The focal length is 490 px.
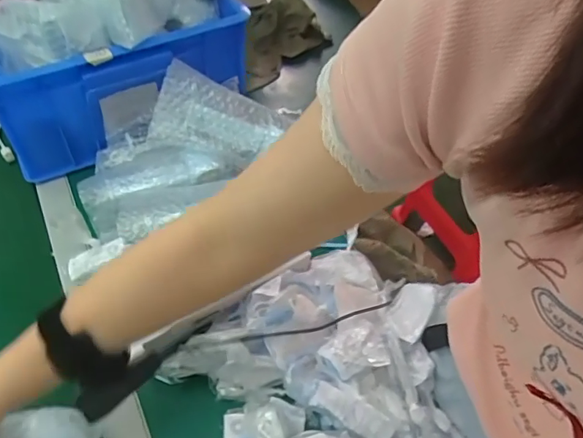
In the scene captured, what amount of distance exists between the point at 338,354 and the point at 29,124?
448 millimetres

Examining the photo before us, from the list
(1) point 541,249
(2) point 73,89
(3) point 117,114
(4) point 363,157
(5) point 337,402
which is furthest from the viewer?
(3) point 117,114

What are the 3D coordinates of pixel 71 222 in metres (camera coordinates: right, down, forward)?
(-0.252, 0.003, 0.542)

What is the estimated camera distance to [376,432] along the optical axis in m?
0.433

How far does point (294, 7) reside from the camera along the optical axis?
91.11 inches

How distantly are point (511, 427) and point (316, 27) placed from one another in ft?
7.490

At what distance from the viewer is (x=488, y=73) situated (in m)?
0.188

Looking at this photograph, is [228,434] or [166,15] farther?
[166,15]

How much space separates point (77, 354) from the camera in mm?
332

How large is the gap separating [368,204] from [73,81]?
42.7 cm

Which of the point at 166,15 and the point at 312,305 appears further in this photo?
the point at 166,15

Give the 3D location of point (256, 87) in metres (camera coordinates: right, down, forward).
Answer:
(-0.147, -0.530, 2.006)

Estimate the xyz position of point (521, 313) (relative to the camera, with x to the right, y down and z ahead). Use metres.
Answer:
(0.103, 0.043, 0.231)

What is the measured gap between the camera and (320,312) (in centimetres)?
48.9

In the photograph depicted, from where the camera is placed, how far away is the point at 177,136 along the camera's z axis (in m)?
0.601

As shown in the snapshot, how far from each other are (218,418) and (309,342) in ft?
0.399

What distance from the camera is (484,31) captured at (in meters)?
0.184

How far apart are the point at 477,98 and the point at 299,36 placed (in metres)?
2.234

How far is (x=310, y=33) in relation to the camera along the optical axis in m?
2.323

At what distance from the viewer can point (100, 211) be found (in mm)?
579

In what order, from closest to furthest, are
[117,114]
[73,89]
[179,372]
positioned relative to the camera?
[179,372]
[73,89]
[117,114]

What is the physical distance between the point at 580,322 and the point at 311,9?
240.3 centimetres

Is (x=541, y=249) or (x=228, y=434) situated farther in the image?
(x=228, y=434)
